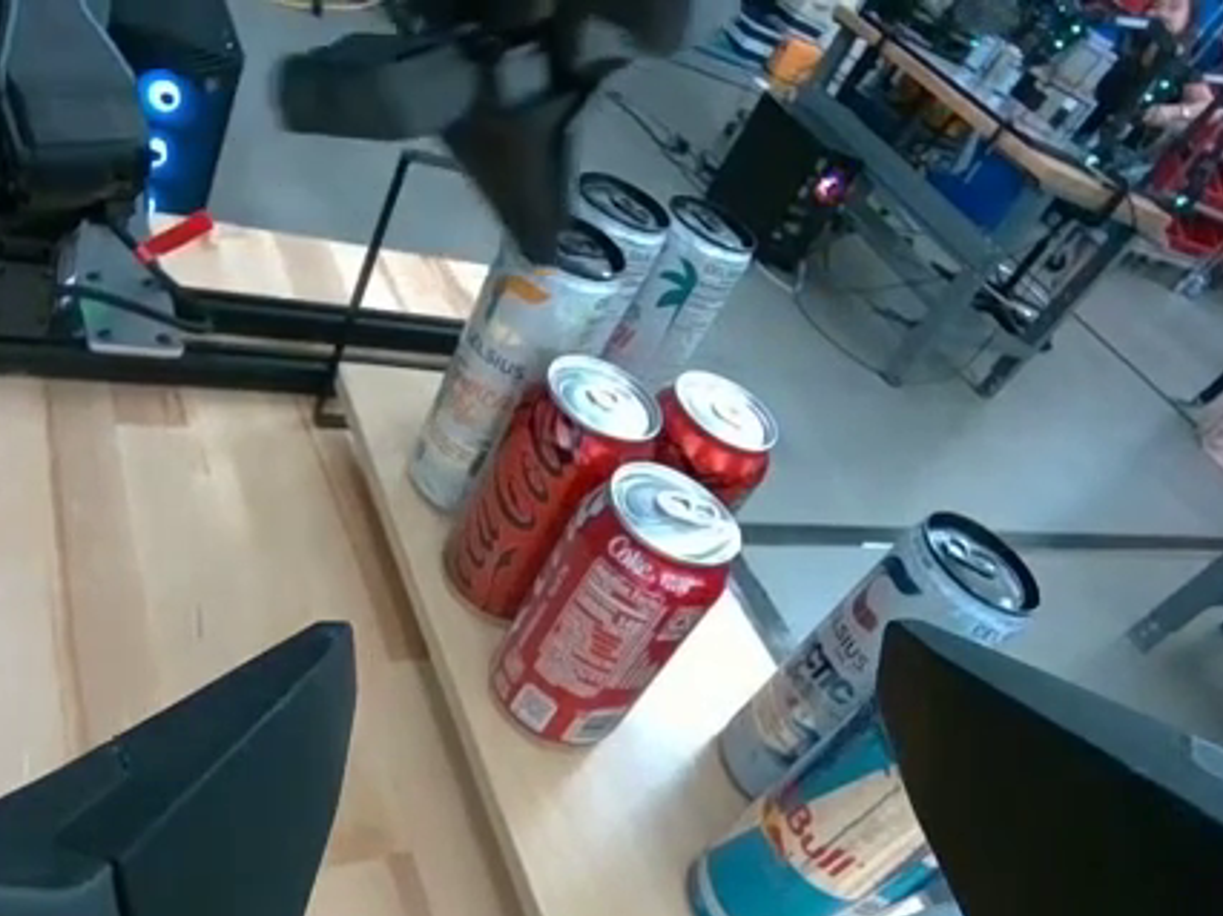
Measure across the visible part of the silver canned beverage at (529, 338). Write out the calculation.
True size ≈ 16.1 cm
Endpoints: (449, 510), (583, 224)
Size in pixels = √((583 − 449)² + (510 − 224)²) = 316 px
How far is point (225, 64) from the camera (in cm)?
174.3
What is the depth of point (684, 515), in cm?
35.9
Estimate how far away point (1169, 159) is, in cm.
302.6
